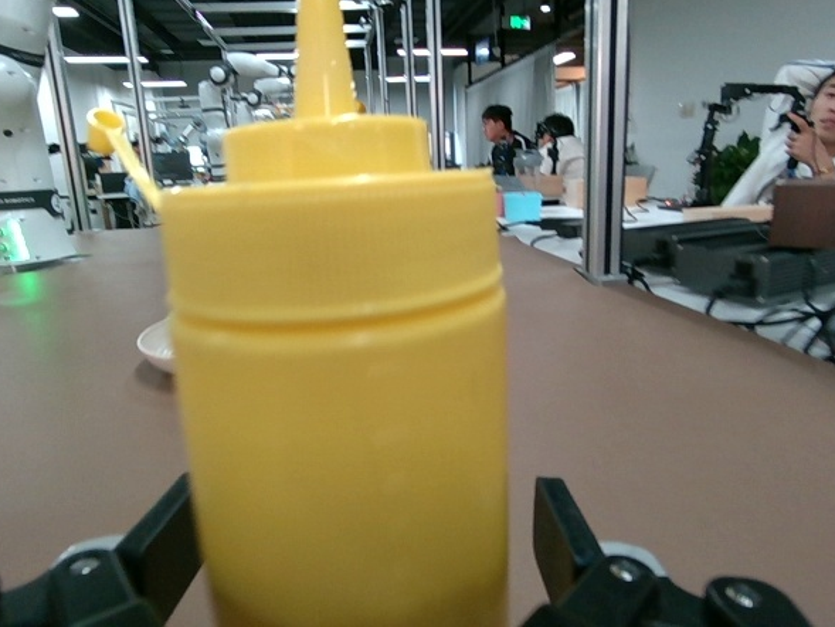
**Question:** Is the separation between the white plate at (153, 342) and the tool tip below 20 in?
**Answer:** Yep

**Question:** depth of the yellow squeeze bottle
Roughly is fine.
**Answer:** Roughly 3 in

**Question:** Relative to the gripper's current aim, how far over and up or down is the yellow squeeze bottle? Roughly is fine.
**Answer:** 0 in to the left / 3 in up

